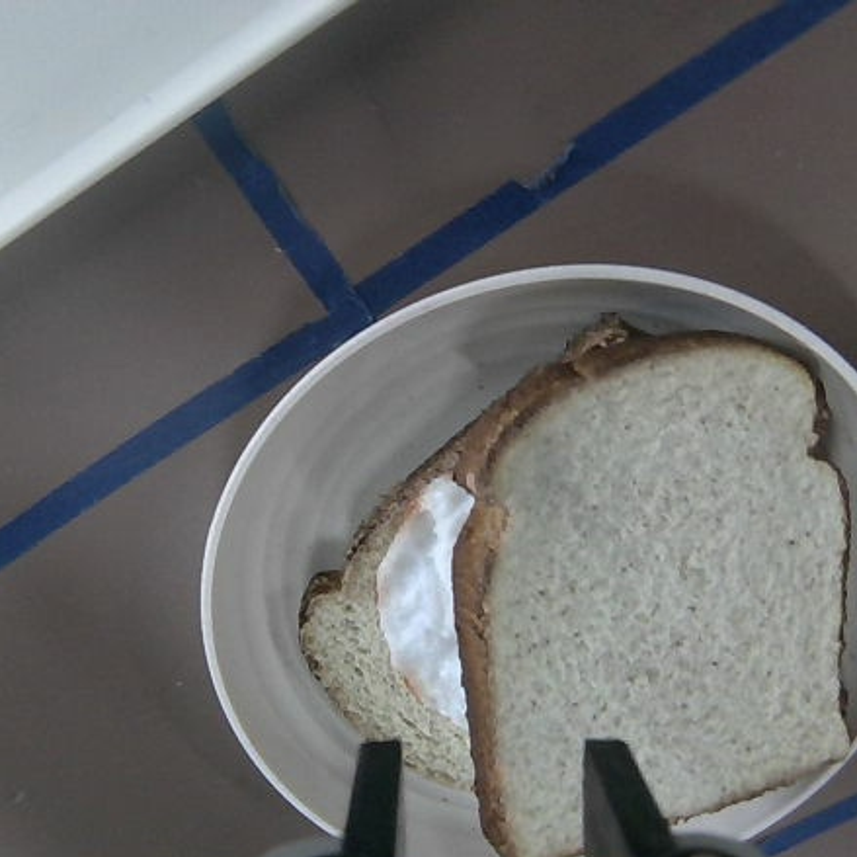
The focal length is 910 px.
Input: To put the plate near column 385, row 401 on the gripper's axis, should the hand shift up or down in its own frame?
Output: up
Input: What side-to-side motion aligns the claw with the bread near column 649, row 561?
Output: 4.4 cm right
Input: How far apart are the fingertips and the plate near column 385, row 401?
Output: about 11.1 cm
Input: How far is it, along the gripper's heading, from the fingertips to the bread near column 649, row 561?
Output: about 7.1 cm
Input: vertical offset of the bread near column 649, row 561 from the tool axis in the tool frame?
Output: 2.7 cm up
